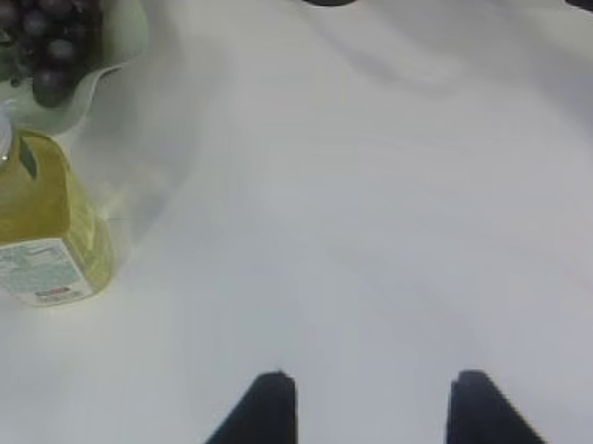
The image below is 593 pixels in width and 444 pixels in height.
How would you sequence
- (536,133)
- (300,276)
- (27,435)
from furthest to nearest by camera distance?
(536,133) > (300,276) > (27,435)

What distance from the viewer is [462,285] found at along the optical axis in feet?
1.705

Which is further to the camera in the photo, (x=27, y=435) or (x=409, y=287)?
(x=409, y=287)

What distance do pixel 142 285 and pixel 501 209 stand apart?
0.830 ft

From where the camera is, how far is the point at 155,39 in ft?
1.871

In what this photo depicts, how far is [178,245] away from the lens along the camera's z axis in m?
0.519

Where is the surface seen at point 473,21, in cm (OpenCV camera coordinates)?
(13.9, -15.8, 59.3)

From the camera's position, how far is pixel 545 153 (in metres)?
0.558

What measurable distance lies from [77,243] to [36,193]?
4.9 centimetres

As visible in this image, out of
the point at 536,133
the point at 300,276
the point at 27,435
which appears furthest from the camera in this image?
the point at 536,133

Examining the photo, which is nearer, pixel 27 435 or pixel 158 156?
pixel 27 435

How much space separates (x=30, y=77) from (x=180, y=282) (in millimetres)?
170

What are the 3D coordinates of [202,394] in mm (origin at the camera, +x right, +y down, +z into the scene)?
(-58, 108, 487)

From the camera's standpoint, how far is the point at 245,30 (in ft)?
1.896

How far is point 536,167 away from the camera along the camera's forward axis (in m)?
0.553

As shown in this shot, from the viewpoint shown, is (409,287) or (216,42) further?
(216,42)

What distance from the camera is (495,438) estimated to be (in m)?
0.093

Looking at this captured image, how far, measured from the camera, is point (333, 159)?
54.6 cm

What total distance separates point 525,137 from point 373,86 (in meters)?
0.119

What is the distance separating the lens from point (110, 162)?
1.759 feet

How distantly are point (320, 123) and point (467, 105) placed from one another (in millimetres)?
112

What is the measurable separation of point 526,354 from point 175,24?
0.345 m

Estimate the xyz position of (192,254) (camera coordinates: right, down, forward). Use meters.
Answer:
(-0.068, 0.022, 0.517)
